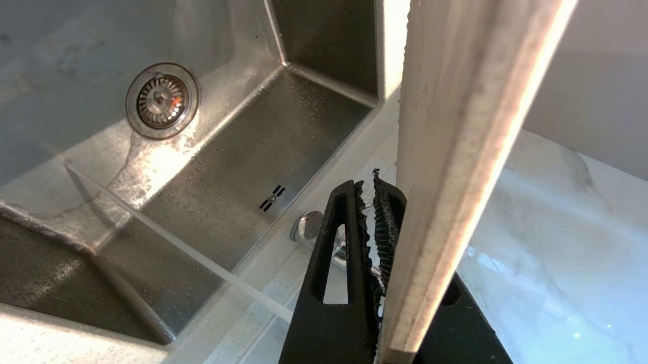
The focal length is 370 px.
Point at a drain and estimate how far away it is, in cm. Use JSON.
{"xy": [163, 94], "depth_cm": 53.3}
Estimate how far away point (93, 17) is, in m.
0.414
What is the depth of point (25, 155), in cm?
42.6
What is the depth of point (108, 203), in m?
0.542
